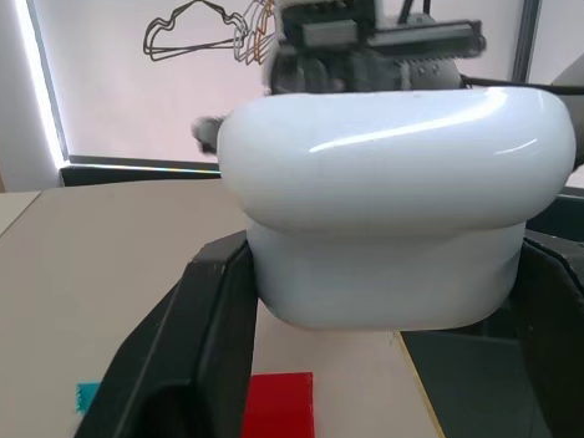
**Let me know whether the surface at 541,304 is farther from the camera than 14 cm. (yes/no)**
no

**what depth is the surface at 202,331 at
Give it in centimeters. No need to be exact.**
about 7 cm

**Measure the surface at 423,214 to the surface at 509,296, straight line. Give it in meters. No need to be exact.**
about 0.04 m

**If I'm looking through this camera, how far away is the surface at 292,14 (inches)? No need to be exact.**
about 8 in

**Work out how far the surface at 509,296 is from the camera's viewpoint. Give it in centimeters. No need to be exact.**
about 9 cm

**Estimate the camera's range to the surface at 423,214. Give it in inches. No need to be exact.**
about 3 in

